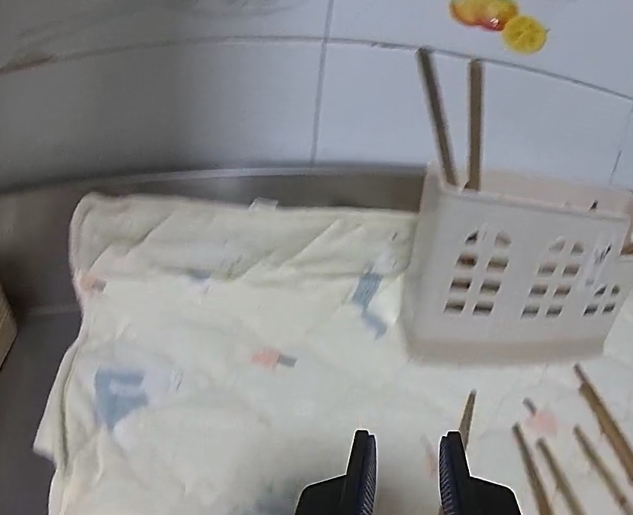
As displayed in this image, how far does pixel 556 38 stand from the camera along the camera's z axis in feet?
1.190

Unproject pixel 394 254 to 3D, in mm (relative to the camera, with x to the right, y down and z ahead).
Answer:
(69, -3, 406)

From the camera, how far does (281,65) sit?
36.2 cm

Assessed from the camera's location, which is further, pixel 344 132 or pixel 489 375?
pixel 344 132

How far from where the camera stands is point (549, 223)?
11.12 inches

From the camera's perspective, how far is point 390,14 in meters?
0.348

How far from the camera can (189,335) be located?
0.351 m

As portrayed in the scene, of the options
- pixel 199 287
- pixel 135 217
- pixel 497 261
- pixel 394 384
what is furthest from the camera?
pixel 199 287

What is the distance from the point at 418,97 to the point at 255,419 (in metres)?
0.294

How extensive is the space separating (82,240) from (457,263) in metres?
0.299

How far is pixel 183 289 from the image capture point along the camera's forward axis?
1.253 feet

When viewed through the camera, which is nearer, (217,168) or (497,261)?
(497,261)

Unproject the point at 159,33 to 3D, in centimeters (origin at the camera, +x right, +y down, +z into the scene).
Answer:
(-13.4, -18.4, 33.4)

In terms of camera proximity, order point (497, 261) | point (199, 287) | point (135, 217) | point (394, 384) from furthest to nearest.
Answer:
point (199, 287)
point (135, 217)
point (394, 384)
point (497, 261)

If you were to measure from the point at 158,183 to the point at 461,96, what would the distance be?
0.271 m

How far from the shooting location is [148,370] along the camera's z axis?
1.034 ft

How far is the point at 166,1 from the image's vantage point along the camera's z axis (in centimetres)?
32.1

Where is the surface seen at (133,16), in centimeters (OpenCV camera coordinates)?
(-15.6, -19.9, 32.2)

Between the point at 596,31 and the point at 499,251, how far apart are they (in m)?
0.274

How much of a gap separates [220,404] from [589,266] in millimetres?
286

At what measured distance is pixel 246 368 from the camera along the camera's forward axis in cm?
33.1

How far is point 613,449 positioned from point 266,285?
0.309 metres

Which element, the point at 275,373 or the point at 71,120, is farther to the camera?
the point at 71,120
